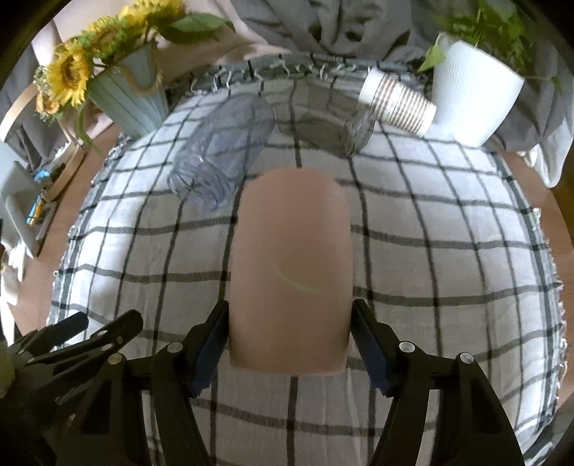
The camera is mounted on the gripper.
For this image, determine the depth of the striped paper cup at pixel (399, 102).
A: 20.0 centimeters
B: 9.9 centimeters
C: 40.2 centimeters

A

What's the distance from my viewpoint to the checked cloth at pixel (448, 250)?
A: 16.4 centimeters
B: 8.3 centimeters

A

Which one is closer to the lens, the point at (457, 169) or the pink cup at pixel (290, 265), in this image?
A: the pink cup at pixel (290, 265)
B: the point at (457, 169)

A

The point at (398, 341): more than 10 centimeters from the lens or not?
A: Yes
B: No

B

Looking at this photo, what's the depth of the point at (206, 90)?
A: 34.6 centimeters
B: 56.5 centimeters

A

